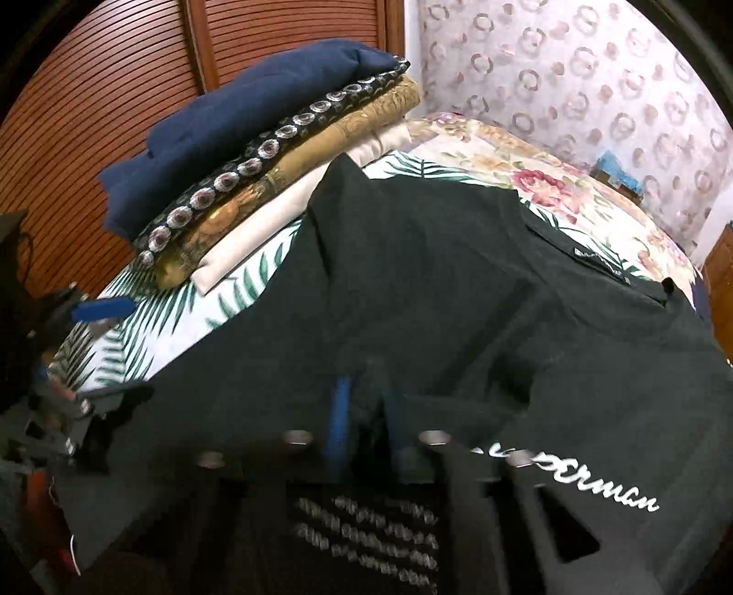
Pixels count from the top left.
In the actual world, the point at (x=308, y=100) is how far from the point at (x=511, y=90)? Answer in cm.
186.5 cm

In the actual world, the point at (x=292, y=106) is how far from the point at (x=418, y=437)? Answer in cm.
22.5 cm

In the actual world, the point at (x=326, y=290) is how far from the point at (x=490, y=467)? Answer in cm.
13.6 cm

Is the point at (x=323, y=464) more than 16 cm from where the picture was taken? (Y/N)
N

